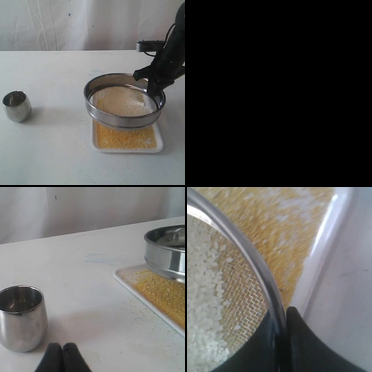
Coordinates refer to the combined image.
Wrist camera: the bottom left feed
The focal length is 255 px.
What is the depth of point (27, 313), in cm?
31.4
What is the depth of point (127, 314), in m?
0.425
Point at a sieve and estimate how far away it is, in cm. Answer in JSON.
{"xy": [184, 260], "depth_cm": 30.8}
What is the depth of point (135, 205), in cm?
86.8
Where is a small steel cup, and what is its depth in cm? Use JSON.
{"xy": [19, 317], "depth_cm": 31.2}
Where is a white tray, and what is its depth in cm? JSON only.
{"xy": [163, 316], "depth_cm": 41.5}
